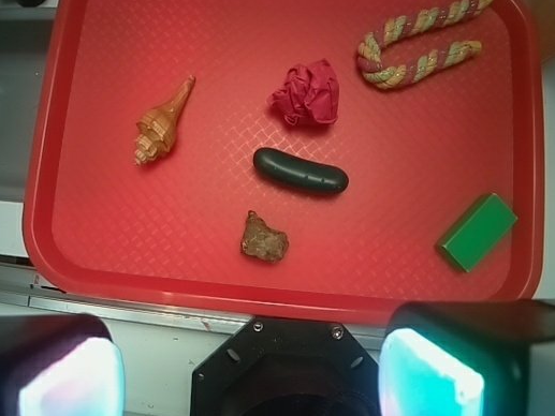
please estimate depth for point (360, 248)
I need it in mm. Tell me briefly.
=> Around 297 mm.
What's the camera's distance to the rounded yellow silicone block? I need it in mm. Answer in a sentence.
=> I'd need a view that shows the rounded yellow silicone block, and this one doesn't.
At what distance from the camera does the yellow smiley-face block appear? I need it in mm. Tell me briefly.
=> This photo doesn't show any yellow smiley-face block.
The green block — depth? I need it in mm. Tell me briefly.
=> The camera is 287 mm from the green block.
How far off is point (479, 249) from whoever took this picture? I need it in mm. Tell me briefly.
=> 288 mm.
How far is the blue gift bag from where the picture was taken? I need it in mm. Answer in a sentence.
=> I can't tell, because I don't see any blue gift bag.
